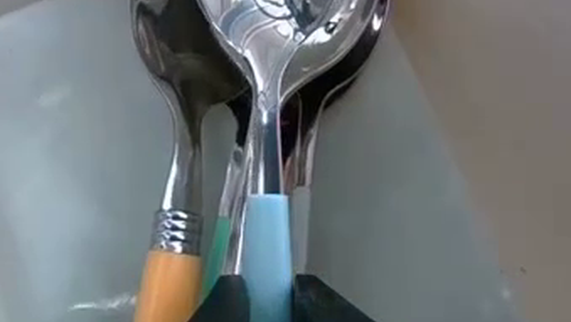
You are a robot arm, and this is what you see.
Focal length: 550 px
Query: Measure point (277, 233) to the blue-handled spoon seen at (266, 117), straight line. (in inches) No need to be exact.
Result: 1in
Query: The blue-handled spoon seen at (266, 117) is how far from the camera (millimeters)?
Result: 110mm
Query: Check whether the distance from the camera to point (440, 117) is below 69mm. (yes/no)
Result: no
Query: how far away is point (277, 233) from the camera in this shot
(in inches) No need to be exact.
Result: 4in
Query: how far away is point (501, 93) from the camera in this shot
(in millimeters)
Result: 157mm
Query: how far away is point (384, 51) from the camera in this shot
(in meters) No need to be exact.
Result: 0.16m
